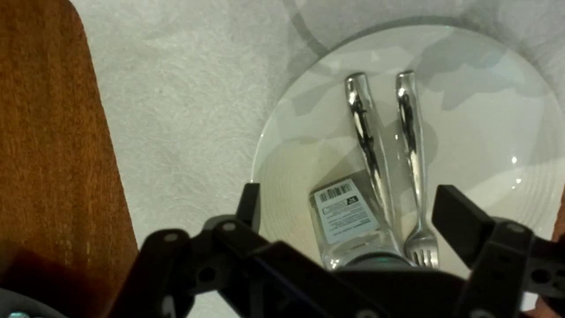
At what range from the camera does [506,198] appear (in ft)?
0.820

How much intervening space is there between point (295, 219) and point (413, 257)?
0.334 ft

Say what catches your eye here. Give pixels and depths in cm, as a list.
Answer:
- spoon (373, 152): 23.6 cm
- white plate (477, 132): 23.5 cm
- slim fork (415, 169): 24.0 cm

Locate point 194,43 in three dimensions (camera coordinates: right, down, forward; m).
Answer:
(-0.061, -0.080, 0.221)

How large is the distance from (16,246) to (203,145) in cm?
19.4

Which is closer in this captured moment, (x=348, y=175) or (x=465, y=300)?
(x=465, y=300)

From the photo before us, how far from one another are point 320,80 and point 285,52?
3.3cm

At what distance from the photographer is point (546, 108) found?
0.704 ft

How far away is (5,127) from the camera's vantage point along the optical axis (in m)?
0.245

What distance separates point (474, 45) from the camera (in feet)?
0.656

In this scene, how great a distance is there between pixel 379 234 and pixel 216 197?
0.456 feet

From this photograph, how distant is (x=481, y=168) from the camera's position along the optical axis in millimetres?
245

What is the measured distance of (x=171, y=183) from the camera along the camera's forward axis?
0.259 meters

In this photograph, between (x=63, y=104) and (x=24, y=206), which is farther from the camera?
(x=24, y=206)

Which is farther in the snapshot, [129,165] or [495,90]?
[129,165]

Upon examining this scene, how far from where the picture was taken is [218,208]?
0.265m

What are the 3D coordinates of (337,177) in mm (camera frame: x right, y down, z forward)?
(41, 13, 249)

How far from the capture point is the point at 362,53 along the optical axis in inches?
8.06
